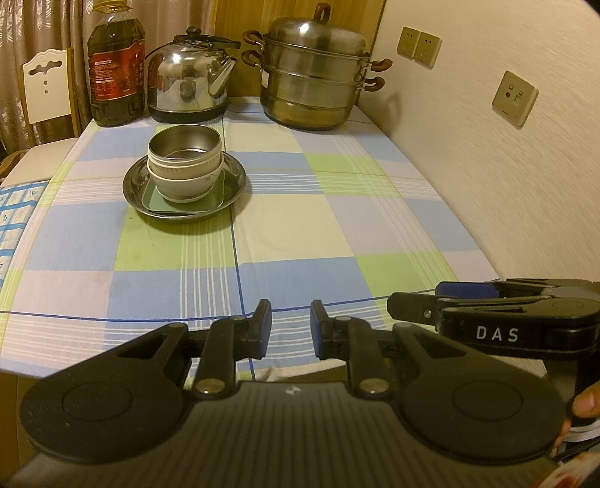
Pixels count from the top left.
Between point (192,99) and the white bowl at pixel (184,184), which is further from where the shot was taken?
Point (192,99)
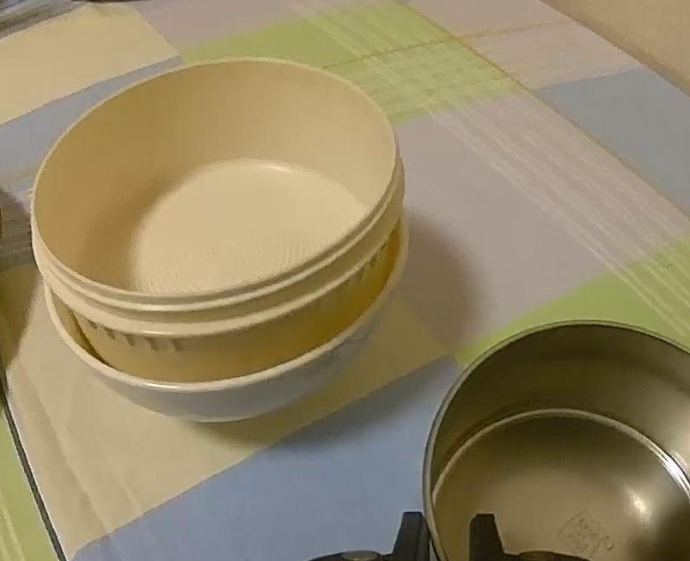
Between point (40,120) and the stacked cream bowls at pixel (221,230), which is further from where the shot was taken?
Point (40,120)
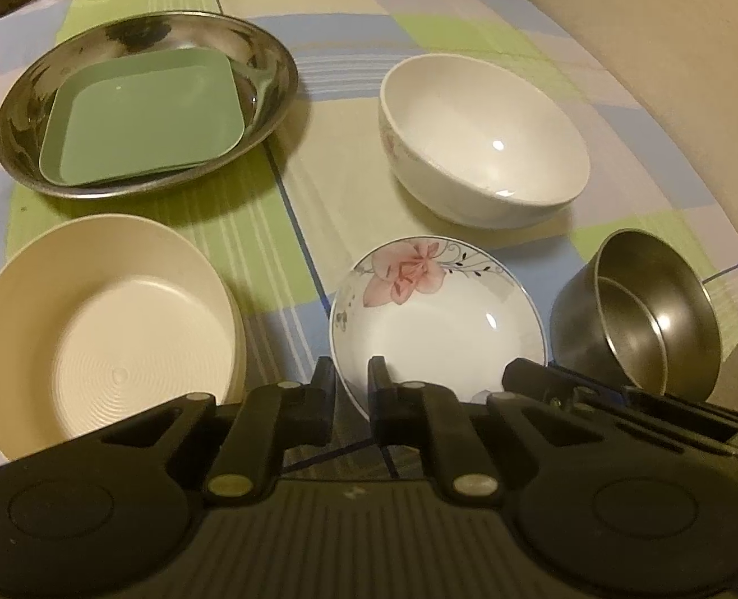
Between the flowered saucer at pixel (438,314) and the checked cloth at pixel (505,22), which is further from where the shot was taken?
The checked cloth
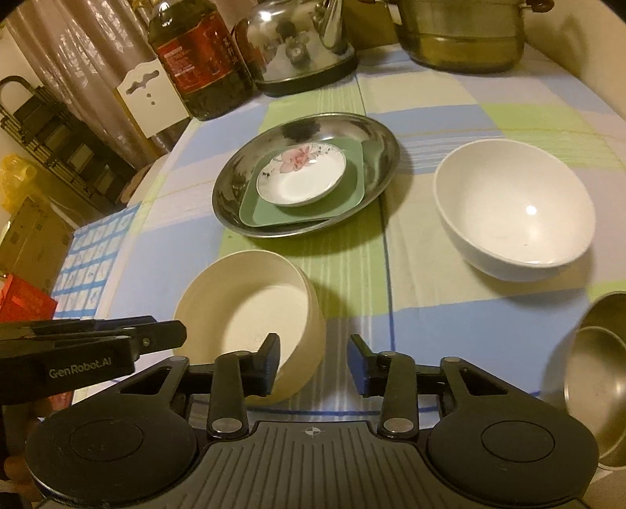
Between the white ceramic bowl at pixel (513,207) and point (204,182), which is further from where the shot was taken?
Point (204,182)
